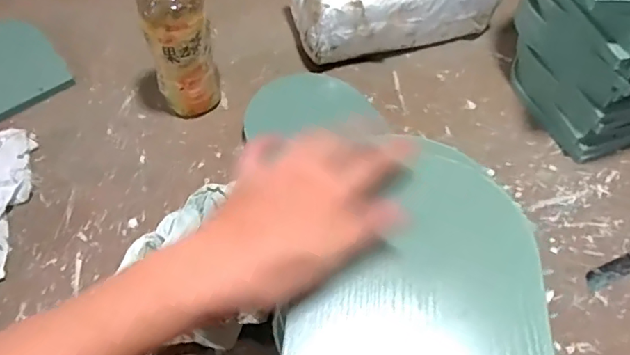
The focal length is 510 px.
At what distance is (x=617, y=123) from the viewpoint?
1.828ft

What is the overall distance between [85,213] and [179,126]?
0.152m

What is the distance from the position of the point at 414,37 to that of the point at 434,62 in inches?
1.79

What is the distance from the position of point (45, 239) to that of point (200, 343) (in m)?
0.224

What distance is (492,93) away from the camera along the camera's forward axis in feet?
2.156

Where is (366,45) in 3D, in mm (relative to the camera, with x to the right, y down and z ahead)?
(63, -165, 646)

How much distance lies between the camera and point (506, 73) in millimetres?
673

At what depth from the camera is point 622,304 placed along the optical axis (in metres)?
0.500

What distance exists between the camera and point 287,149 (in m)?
0.317

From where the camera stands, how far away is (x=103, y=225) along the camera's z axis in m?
0.542

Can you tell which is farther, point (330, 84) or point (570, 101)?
point (330, 84)

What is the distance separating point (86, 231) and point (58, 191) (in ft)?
0.223

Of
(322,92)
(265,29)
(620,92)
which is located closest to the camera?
(620,92)

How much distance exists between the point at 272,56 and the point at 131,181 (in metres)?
0.256

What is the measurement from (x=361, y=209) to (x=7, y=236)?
1.431 feet

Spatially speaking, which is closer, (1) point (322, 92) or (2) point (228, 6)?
(1) point (322, 92)

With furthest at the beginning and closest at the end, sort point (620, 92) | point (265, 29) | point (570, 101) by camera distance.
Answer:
point (265, 29), point (570, 101), point (620, 92)

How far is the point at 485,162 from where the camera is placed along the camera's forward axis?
0.592 metres

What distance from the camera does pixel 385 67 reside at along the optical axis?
2.223ft

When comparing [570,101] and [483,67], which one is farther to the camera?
[483,67]

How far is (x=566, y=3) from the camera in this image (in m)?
0.523

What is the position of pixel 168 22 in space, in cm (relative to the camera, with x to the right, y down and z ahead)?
(-14.5, -15.3, 49.4)

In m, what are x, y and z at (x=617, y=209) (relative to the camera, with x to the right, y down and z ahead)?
(0.317, 0.034, 0.559)
